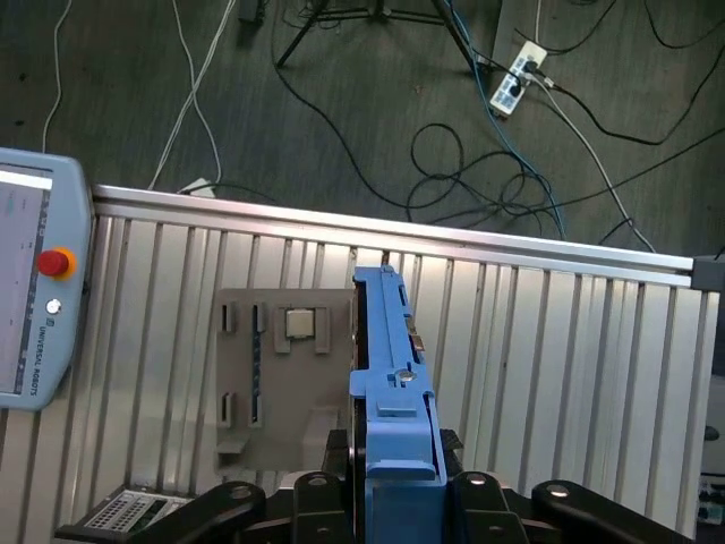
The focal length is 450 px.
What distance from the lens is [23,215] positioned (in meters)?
0.518

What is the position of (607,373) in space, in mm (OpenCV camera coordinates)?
(306, 119, 550)

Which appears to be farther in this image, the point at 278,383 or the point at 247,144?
the point at 247,144

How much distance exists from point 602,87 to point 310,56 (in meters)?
0.931

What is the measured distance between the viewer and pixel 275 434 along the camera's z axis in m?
0.537

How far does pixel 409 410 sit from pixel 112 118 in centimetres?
161.2

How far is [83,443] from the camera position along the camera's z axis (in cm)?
54.6

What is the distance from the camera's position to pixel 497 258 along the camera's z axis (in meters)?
0.552

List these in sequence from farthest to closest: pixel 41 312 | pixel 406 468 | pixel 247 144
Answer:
pixel 247 144
pixel 41 312
pixel 406 468

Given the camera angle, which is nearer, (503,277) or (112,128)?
(503,277)

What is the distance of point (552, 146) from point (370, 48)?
25.65 inches

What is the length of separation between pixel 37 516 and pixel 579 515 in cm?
66.6

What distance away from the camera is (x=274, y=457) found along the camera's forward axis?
1.766 feet

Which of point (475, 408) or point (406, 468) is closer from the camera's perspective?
point (406, 468)

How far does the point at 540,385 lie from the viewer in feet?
1.802

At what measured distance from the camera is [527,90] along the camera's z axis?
141.0 centimetres

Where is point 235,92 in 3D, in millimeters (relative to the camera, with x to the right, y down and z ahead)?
(-394, -584, 1413)

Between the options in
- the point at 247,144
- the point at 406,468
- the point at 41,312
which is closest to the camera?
the point at 406,468

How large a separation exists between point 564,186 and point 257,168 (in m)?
0.969

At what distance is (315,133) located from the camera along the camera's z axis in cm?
141.0

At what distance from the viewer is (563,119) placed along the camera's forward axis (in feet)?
4.638

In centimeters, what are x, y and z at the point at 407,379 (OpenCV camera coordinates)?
(1.5, 3.2, 14.2)

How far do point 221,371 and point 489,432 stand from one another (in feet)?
1.097
